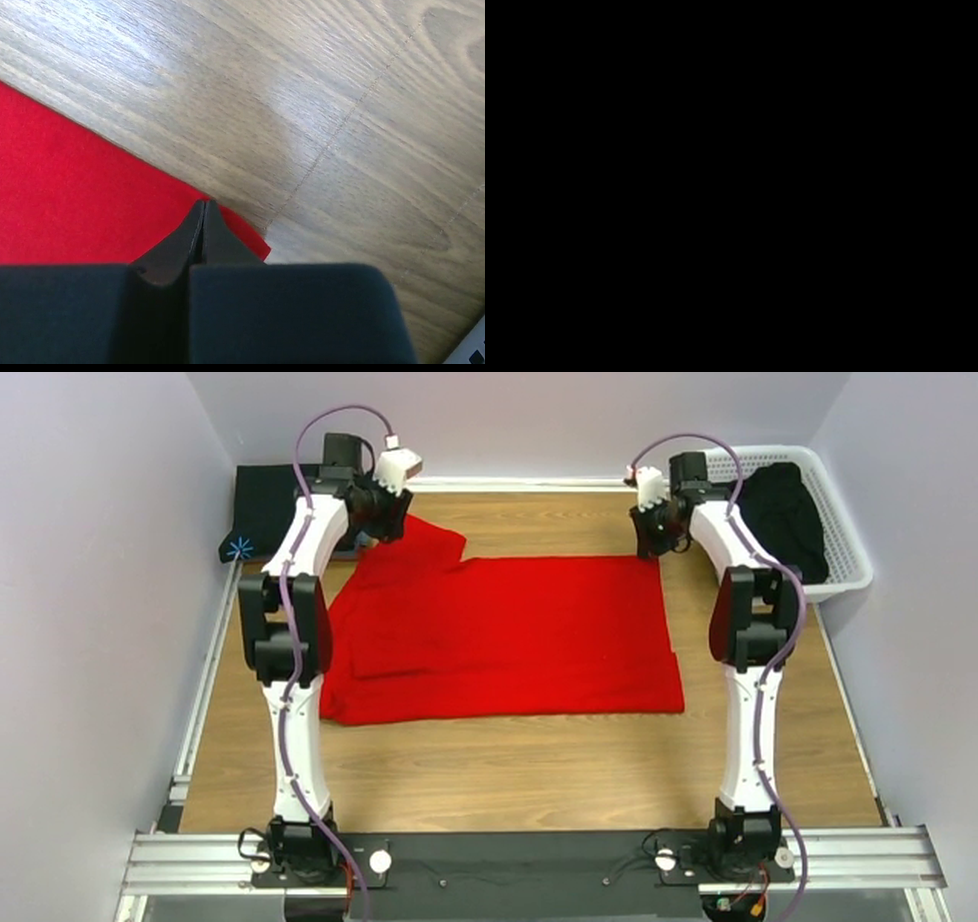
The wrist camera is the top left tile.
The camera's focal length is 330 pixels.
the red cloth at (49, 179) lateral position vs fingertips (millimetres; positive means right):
-73
